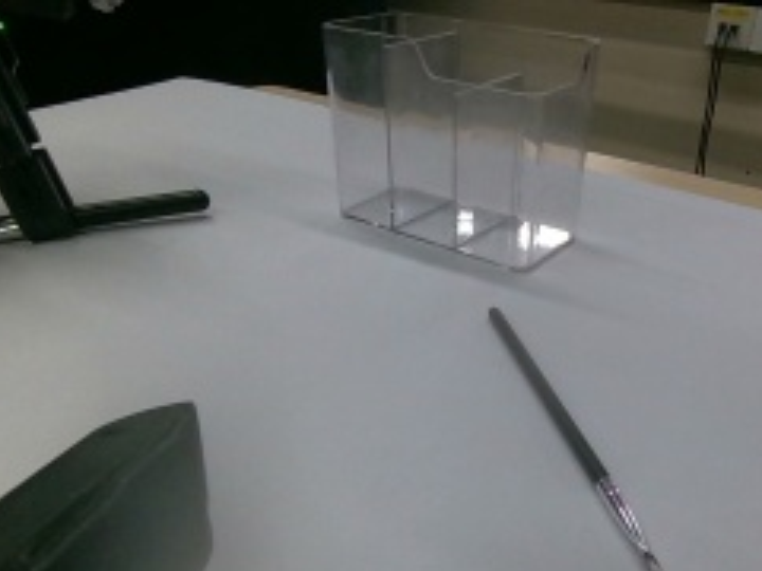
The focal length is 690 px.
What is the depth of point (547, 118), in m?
0.303
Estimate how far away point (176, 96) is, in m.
0.603
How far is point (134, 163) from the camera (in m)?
0.459
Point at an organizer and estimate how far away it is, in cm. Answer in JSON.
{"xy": [458, 93], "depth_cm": 30.9}
